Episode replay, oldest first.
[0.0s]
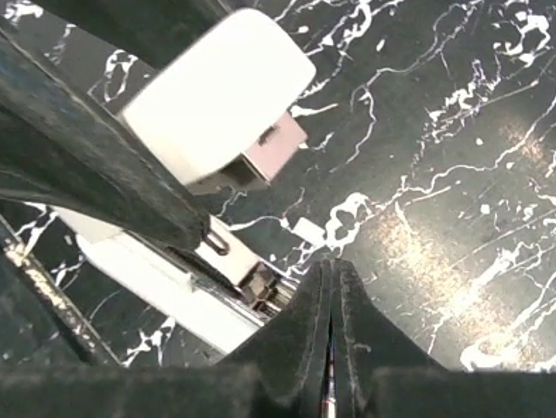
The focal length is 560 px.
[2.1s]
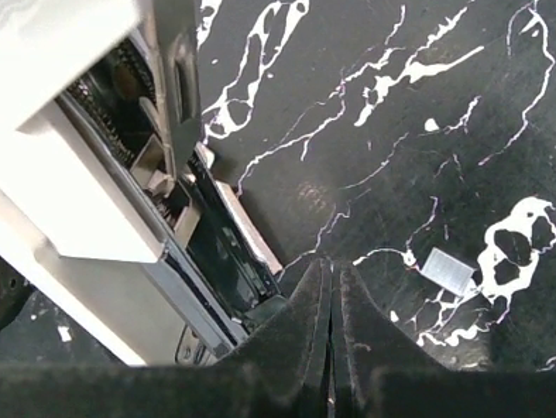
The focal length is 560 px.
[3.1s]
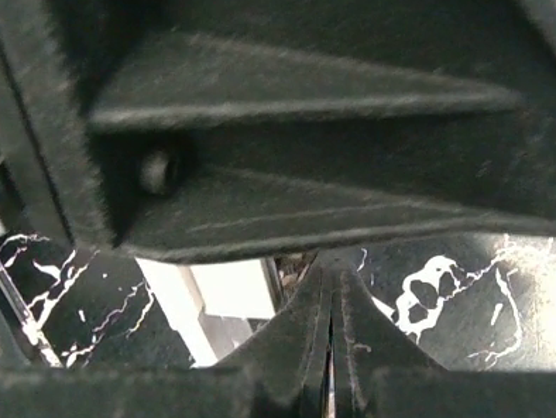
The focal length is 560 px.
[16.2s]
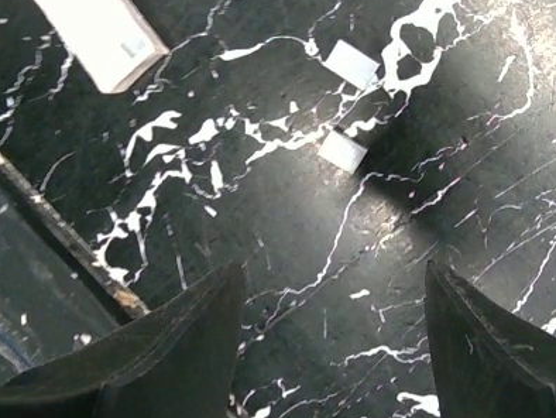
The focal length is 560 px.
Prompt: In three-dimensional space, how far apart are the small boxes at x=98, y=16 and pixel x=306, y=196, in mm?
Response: 114 millimeters

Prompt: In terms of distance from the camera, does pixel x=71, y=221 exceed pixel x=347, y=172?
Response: yes

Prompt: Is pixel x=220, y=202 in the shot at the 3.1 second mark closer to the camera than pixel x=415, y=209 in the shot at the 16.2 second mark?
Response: yes

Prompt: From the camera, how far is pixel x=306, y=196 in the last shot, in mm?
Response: 243 millimeters

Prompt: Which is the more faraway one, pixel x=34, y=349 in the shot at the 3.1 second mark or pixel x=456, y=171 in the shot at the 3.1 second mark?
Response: pixel x=34, y=349 in the shot at the 3.1 second mark

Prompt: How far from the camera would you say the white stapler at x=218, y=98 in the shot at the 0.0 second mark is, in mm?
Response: 88 millimeters

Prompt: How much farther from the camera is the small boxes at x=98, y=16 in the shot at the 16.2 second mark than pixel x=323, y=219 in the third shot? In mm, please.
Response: 157 millimeters

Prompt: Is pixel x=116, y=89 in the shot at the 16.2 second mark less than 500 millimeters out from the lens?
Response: yes

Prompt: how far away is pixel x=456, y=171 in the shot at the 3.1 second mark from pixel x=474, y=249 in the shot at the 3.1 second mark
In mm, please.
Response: 210 millimeters

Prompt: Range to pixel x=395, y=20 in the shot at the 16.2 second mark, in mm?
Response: 213 millimeters

